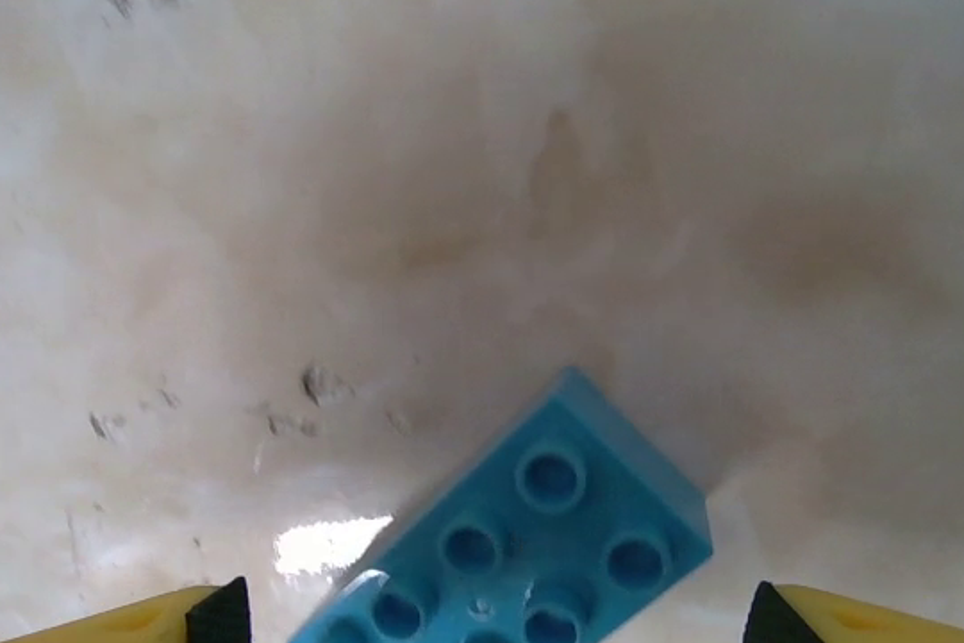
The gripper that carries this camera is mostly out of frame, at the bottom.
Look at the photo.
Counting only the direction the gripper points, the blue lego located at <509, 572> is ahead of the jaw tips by 0.009 m.
